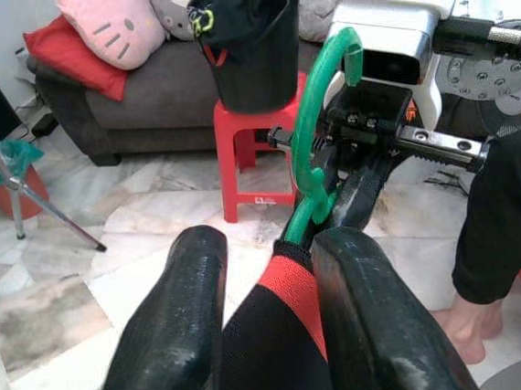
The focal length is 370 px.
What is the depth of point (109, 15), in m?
1.305
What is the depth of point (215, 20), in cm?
87.8
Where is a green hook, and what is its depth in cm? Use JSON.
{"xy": [316, 205], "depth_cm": 14.9}
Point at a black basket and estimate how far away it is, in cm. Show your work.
Position in the image: (255, 73)
Endpoints: (215, 78), (297, 49)
Size in pixels = sqrt((297 - 215)^2 + (78 - 49)^2) = 87 px
Real size ≈ 23.3 cm
Depth = focal length * real size / size in pixels = 370 * 23.3 / 87 = 99.1 cm
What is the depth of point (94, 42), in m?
1.292
